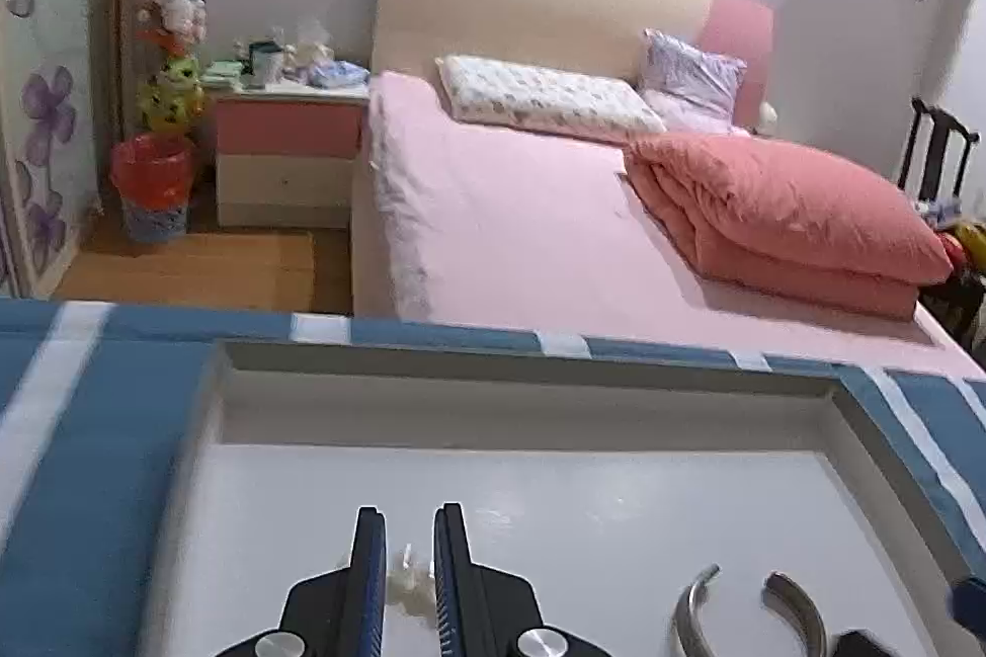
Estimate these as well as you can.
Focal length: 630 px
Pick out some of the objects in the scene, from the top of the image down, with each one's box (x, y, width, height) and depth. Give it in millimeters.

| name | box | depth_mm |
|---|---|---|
| white patterned pillow | [437, 55, 228, 88] | 1583 |
| pink nightstand | [213, 81, 154, 147] | 1757 |
| pink folded quilt | [625, 134, 325, 186] | 1003 |
| red trash bin | [109, 134, 85, 110] | 1643 |

